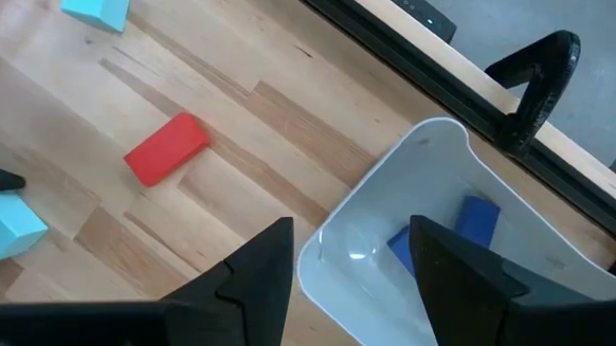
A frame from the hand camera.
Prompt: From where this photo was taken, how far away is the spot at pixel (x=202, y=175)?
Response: 0.294 metres.

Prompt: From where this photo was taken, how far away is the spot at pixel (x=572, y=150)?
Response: 0.271 metres.

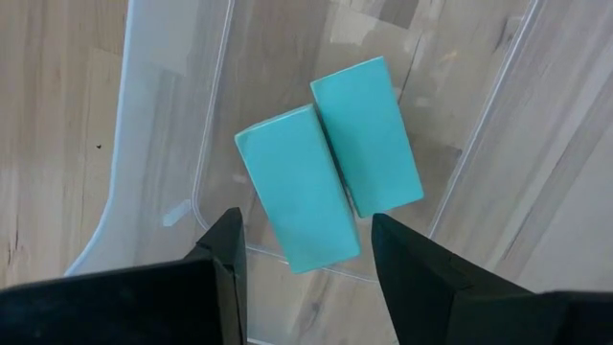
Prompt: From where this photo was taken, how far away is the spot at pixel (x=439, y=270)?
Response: 0.067 metres.

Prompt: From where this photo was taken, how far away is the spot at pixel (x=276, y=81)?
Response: 0.135 metres.

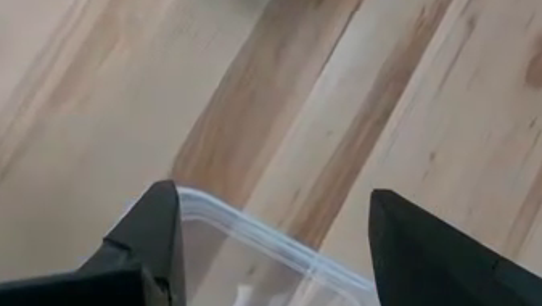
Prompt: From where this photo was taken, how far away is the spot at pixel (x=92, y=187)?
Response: 0.259 metres.

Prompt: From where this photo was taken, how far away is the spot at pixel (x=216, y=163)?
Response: 0.267 metres.

